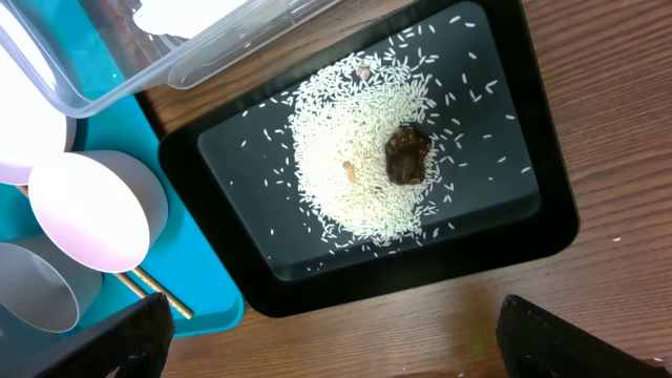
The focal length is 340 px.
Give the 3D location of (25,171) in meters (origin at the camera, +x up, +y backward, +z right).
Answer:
(0.016, -0.345, -0.314)

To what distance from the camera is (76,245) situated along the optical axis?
1.064 ft

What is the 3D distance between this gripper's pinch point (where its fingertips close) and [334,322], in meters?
0.283

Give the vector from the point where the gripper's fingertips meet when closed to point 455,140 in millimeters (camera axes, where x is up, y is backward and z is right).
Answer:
(70, -157, 91)

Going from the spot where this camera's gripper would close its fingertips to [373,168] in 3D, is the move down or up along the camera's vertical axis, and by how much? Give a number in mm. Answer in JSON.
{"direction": "up", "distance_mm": 50}

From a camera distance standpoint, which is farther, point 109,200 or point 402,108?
point 109,200

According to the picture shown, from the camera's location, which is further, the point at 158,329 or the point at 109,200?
the point at 109,200

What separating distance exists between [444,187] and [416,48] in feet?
0.348

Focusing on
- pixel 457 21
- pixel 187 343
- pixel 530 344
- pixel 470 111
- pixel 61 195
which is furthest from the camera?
pixel 187 343

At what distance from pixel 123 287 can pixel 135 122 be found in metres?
0.214

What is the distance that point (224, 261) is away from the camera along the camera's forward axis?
30.5cm

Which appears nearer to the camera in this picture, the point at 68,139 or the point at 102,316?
the point at 68,139

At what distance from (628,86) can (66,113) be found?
0.343 metres

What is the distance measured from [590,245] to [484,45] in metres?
0.177

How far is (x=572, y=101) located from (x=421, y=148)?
0.104 metres

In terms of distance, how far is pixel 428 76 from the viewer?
9.39 inches

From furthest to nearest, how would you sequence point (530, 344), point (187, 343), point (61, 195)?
point (187, 343)
point (61, 195)
point (530, 344)

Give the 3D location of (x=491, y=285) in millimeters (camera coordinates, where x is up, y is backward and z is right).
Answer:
(-85, -297, 139)

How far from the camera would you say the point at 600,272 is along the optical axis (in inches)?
10.69

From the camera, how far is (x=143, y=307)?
83mm

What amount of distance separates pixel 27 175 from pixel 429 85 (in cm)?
39.7

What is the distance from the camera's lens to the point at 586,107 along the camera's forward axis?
0.748 feet

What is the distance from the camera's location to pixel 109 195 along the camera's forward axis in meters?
0.320

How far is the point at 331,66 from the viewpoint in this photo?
25.0 centimetres

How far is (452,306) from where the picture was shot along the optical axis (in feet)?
1.034

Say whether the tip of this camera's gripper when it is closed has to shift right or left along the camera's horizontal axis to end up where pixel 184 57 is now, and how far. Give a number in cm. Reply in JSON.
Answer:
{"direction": "left", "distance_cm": 7.5}

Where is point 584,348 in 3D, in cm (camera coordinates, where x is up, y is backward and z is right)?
(-3.0, -6.4, 4.8)
